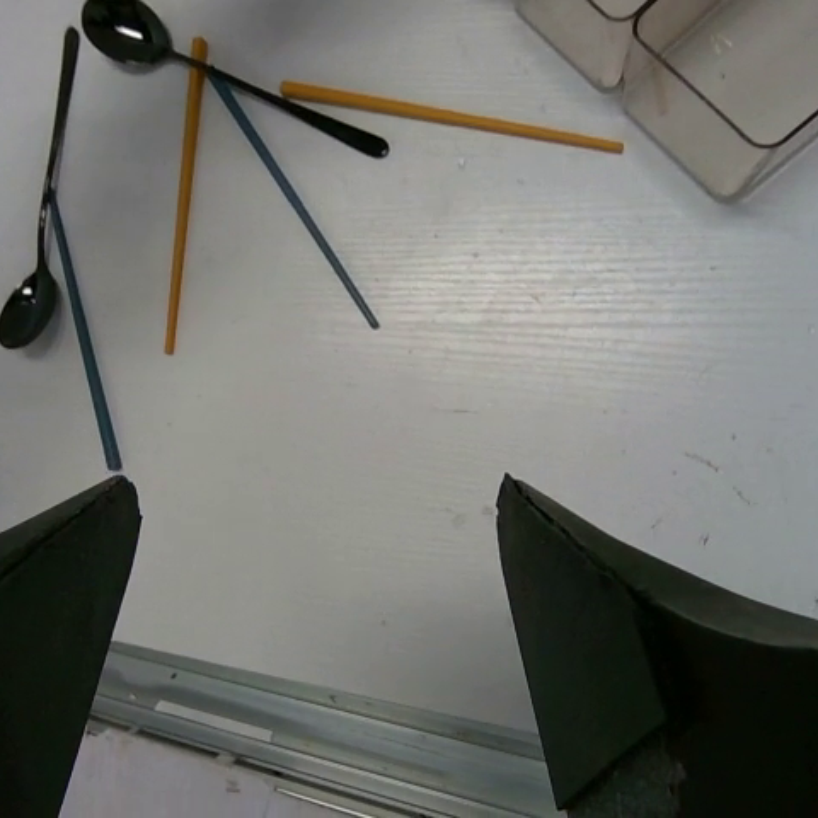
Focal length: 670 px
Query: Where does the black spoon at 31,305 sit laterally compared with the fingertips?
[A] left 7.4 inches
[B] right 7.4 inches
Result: [A] left 7.4 inches
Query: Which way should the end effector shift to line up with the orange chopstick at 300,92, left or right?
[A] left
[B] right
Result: [A] left
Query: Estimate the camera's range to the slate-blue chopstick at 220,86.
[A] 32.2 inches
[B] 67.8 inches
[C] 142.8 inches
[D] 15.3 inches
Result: [D] 15.3 inches
